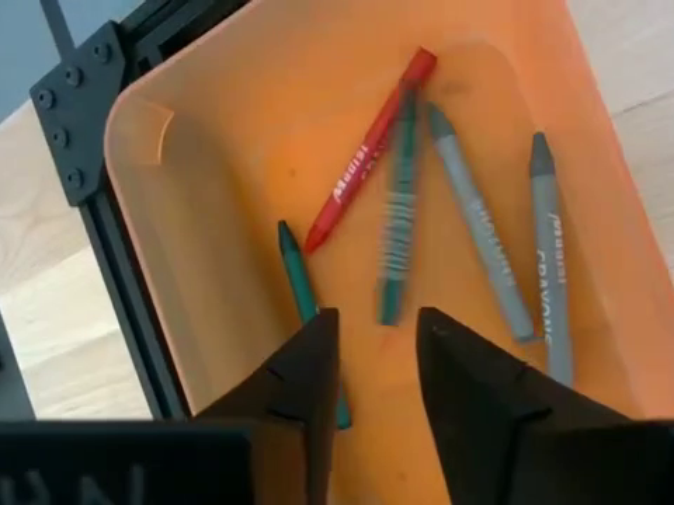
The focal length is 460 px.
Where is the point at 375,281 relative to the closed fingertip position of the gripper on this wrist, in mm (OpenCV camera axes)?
(5, -9, 67)

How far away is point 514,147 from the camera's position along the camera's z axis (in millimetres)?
154

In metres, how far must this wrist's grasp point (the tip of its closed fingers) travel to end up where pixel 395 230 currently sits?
0.068

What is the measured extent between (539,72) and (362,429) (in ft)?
0.483

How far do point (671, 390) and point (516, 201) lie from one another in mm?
77

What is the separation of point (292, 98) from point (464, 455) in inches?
5.34

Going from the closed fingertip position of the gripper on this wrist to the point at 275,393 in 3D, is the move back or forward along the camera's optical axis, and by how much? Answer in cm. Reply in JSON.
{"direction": "back", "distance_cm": 4.3}

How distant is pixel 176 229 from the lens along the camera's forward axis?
0.150 m

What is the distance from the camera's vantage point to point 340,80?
0.169 metres

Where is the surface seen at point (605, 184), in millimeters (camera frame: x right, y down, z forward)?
(86, -22, 145)

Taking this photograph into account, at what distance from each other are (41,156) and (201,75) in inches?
6.28

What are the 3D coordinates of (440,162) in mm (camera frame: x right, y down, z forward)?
(37, -33, 165)

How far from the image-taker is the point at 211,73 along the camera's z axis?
0.140 meters

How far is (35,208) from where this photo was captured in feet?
0.819

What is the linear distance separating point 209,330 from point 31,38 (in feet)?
5.125

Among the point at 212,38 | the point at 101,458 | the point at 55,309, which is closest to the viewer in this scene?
the point at 101,458

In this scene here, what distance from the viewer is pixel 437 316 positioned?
0.101 metres

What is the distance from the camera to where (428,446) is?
17.4 cm

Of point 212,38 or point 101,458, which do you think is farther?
point 212,38

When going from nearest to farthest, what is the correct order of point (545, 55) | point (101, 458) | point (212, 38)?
point (101, 458)
point (212, 38)
point (545, 55)

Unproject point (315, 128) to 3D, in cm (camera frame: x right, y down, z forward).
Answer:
(-0.9, -4.9, 17.9)

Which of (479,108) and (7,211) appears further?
(7,211)

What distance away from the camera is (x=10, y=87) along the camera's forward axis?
1.350m

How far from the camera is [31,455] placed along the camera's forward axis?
34 millimetres

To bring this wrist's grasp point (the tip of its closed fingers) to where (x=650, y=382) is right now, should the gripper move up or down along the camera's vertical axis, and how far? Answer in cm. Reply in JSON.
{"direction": "down", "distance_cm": 2.1}

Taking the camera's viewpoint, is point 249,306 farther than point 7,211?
No
